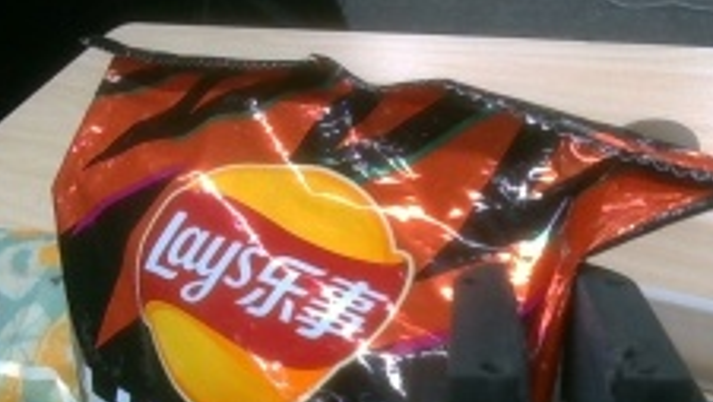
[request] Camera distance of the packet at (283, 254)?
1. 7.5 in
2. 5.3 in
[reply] 2. 5.3 in
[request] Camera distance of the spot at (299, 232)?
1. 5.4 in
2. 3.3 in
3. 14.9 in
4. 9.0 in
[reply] 1. 5.4 in
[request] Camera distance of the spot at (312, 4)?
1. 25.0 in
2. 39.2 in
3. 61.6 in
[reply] 3. 61.6 in
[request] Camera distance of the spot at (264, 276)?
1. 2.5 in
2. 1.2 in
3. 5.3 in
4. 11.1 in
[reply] 3. 5.3 in
